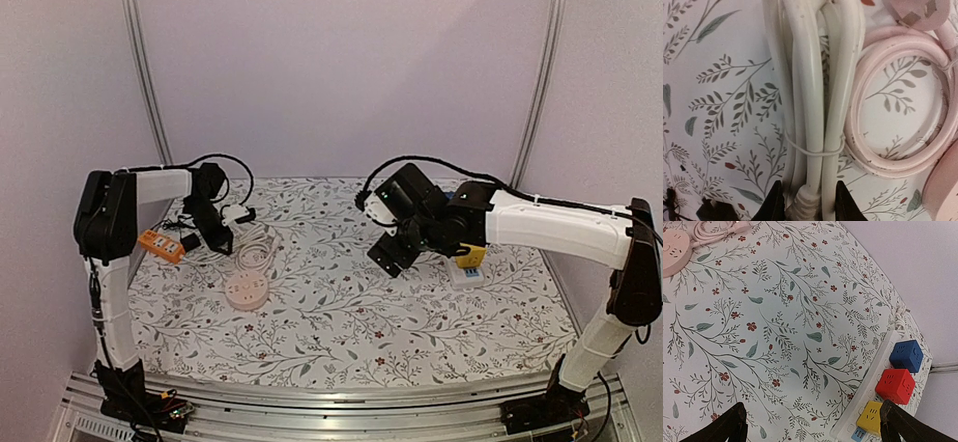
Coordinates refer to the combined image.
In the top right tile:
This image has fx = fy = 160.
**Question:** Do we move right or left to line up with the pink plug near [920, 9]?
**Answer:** Right.

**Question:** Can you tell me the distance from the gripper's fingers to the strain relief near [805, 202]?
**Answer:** Roughly 2.0 cm.

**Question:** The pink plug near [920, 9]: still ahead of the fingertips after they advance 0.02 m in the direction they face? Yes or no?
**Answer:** Yes.

